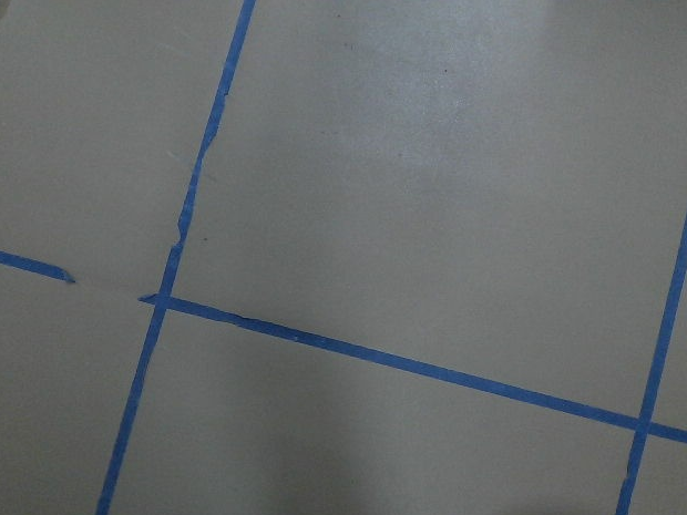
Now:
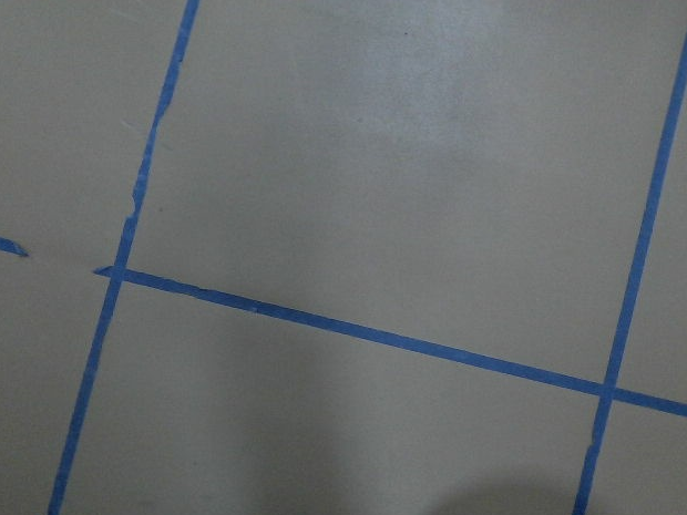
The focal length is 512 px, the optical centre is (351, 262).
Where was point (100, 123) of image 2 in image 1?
[147, 155]
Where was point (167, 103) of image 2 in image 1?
[213, 136]
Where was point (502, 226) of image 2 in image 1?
[539, 260]
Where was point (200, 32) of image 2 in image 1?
[245, 68]
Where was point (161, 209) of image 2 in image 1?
[205, 239]
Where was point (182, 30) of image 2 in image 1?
[228, 65]
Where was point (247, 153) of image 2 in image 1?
[290, 185]
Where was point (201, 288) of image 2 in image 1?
[243, 317]
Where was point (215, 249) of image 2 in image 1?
[257, 279]
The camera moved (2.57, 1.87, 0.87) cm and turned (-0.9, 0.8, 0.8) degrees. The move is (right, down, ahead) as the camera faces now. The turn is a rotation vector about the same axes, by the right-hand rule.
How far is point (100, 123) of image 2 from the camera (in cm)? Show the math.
Match in image 1: (147, 155)
Lens distortion: small
With the camera's turn undone = (147, 155) rotated by (0.9, -0.8, -0.8) degrees = (136, 149)
Shift in x = 136 - 100 = 36 px
Pixels from centre = 136 - 351 = -215 px
Depth = (focal length · move right - pixels from centre · move ahead) / shift = (512 · 2.57 - (-215) · 0.87) / 36 = (1315.84 - (-187.05)) / 36 = 1502.89 / 36 = 41.7 cm
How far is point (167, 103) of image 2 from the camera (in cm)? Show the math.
Match in image 1: (213, 136)
Lens distortion: small
With the camera's turn undone = (213, 136) rotated by (0.9, -0.8, -0.8) degrees = (203, 129)
Shift in x = 203 - 167 = 36 px
Pixels from centre = 203 - 351 = -148 px
Depth = (focal length · move right - pixels from centre · move ahead) / shift = (512 · 2.57 - (-148) · 0.87) / 36 = (1315.84 - (-128.76)) / 36 = 1444.6 / 36 = 40.1 cm
